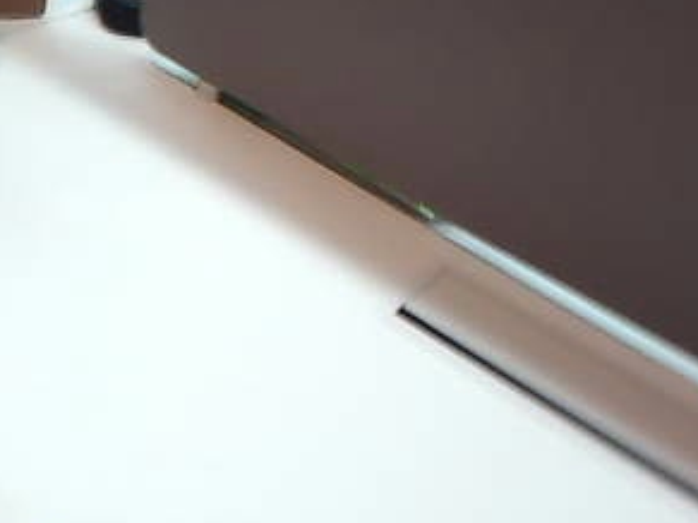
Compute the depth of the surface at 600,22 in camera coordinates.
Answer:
0.841 metres.
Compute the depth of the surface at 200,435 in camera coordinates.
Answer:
0.741 metres.
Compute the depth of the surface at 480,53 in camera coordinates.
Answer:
0.903 metres.
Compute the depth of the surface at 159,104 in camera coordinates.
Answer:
1.066 metres.
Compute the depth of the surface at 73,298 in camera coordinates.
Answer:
0.808 metres.
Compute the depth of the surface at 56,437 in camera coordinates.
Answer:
0.700 metres.
